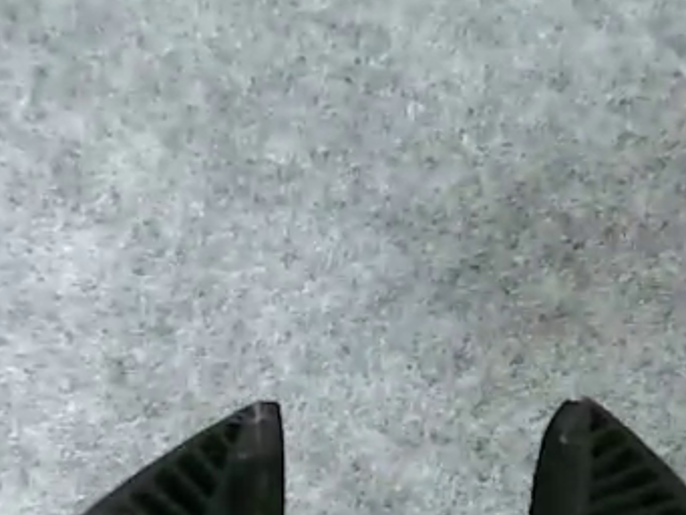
does the camera sit more than 20 cm from pixel <481, 121>
Yes or no?
no
How far is pixel <377, 105> to pixel <481, 121>? (in cm)
about 1.8 cm
How far into the scene is pixel <149, 443>, counting from the camera? (in cm)
about 16.8 cm
